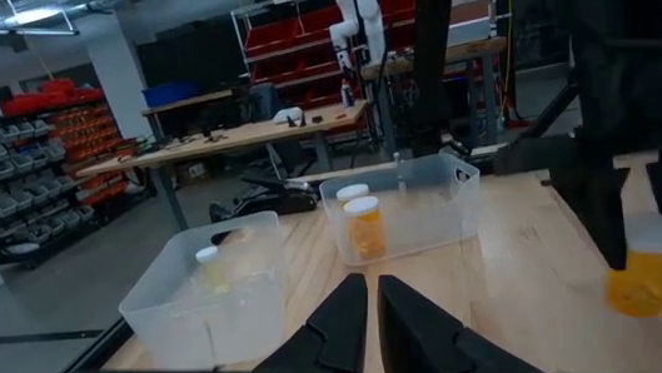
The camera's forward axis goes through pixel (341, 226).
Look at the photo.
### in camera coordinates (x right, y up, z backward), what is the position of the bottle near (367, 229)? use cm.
(3.3, -0.4, -50.8)

